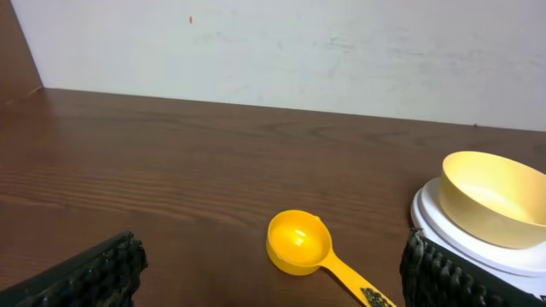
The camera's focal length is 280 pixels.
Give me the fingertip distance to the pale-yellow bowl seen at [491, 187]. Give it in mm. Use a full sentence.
The gap from the gripper tips to the pale-yellow bowl is around 341 mm.
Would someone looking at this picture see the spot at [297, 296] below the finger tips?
Yes.
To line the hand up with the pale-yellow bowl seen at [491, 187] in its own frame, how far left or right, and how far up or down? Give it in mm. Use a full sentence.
The sideways and vertical offset from the gripper's axis to the pale-yellow bowl seen at [491, 187] is 254 mm to the right and 105 mm down.
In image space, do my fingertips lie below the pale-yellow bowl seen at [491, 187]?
Yes.
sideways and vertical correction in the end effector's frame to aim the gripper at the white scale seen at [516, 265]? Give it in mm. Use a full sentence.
In the gripper frame, pointing the fingers straight at the white scale seen at [516, 265] calls for a shift of 227 mm to the right and 136 mm down.
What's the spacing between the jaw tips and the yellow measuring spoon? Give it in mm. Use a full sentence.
The distance from the fingertips to the yellow measuring spoon is 205 mm.
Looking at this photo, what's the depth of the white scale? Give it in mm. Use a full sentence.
Relative to the camera, the white scale sits at a depth of 258 mm.
